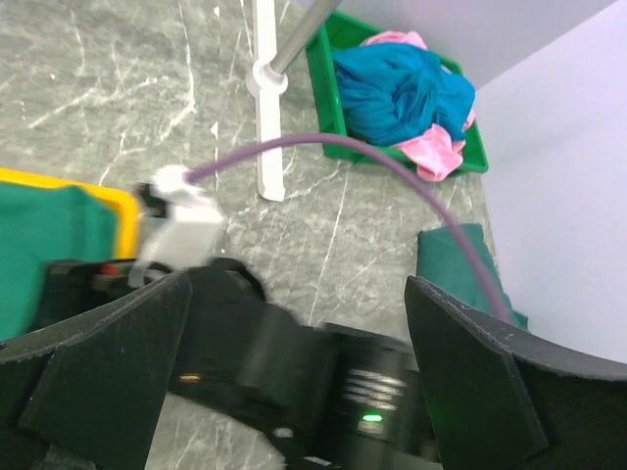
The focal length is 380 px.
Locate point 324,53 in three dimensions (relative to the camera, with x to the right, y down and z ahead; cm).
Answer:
(1.9, -27.5, 56.9)

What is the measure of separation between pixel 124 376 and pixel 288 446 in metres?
0.132

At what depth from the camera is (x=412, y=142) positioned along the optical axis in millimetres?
600

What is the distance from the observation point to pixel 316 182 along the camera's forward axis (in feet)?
1.868

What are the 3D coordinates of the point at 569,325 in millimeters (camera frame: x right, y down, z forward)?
(472, 162, 695)

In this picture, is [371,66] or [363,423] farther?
[371,66]

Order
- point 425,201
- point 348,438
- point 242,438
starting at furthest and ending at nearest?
point 425,201, point 242,438, point 348,438

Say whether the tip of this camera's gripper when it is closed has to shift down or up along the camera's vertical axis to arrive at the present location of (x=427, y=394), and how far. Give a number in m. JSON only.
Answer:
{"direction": "down", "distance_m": 0.032}

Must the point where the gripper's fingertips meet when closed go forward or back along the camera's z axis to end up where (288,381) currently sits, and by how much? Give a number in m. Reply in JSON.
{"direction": "forward", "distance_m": 0.028}

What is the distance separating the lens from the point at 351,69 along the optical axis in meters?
0.569

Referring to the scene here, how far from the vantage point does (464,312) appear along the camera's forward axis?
0.337ft

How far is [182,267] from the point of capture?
0.931 ft

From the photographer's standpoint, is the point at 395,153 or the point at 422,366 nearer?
the point at 422,366

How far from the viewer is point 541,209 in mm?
756

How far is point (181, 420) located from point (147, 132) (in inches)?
12.56

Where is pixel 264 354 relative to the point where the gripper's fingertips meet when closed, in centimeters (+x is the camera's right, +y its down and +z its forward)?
(-1.4, 3.0, 0.6)

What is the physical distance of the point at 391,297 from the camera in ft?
1.936

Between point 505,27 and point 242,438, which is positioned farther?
point 505,27

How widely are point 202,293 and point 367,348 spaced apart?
9.7cm

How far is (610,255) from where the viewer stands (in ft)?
2.148

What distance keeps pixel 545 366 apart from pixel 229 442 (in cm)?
41.3

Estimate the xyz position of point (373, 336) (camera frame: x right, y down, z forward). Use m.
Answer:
(0.035, 0.056, 0.218)

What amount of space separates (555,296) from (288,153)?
0.572 meters

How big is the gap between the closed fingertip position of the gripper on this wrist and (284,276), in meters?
0.348

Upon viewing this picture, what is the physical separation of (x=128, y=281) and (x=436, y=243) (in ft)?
1.676

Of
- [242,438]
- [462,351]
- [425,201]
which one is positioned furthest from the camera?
[425,201]

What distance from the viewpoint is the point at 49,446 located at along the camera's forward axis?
0.241 ft
